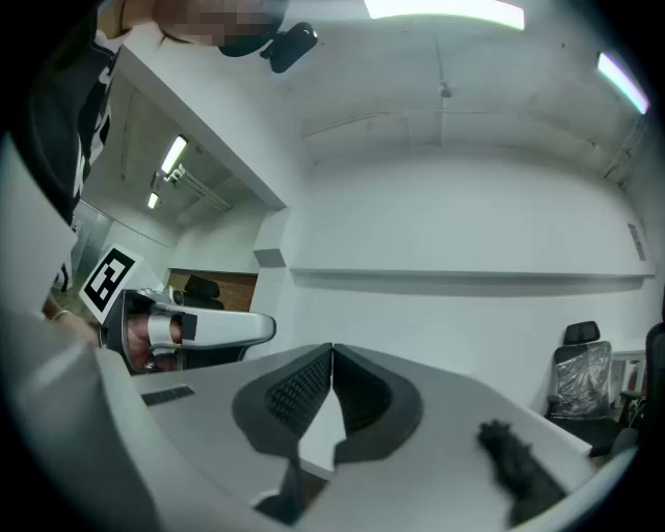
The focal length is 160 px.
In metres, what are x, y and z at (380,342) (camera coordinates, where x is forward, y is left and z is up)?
(1.046, -0.339, -0.567)

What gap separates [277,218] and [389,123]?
1617 millimetres

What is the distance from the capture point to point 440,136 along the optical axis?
4.150 feet

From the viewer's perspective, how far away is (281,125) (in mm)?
1341

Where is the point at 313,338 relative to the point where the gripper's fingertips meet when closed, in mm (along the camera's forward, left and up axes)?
(1145, 171, -573)

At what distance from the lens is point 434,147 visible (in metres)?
1.355

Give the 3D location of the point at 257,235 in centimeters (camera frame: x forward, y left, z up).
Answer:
(207.1, 109.3, 41.6)

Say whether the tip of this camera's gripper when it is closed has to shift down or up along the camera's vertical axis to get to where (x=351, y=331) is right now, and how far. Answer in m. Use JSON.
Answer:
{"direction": "down", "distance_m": 0.471}

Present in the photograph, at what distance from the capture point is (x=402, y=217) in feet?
3.943

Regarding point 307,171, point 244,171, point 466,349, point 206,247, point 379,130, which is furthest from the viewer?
point 206,247

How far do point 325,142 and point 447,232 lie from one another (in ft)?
5.737

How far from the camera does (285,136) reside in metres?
1.432

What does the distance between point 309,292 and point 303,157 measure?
66.76 inches

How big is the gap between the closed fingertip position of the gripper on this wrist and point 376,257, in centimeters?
111.5

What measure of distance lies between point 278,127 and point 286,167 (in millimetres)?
473

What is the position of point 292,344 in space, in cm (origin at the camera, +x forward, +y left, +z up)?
(130.0, 37.7, -72.2)

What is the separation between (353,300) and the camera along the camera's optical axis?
1.247 metres

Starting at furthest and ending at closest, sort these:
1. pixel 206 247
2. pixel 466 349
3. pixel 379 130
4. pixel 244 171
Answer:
pixel 206 247, pixel 379 130, pixel 244 171, pixel 466 349

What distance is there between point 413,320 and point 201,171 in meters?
4.043

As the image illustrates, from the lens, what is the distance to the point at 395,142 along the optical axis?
1518 millimetres

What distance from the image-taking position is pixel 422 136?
52.85 inches

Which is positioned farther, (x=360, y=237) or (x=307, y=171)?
(x=307, y=171)

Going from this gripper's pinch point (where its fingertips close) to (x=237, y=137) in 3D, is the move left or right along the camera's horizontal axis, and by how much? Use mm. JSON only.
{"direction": "left", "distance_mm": 793}

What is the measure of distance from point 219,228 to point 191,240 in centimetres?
175.2

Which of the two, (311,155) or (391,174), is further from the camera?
(311,155)

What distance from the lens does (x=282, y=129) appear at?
1.365 metres
